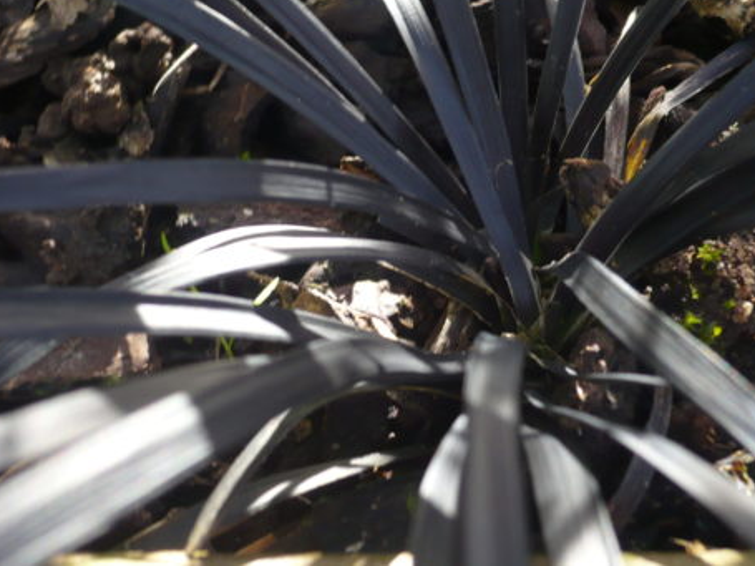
Operator: i need the depth for the small stone at (x=97, y=103)
Robot: 15.0in
Operator: Estimate how far from the lens the spot at (x=50, y=324) is.
Robot: 10.4in
Operator: Does the spot at (x=709, y=311) lie farther from the camera than the spot at (x=70, y=415)?
Robot: yes
Operator: Give the depth of the sunlit leaf blade at (x=430, y=70) relative to the camera.
Robot: 12.7in
Operator: What's the as-the-crow-flies distance from the small stone at (x=97, y=103) to the spot at (x=709, y=311)?
Robot: 6.5in
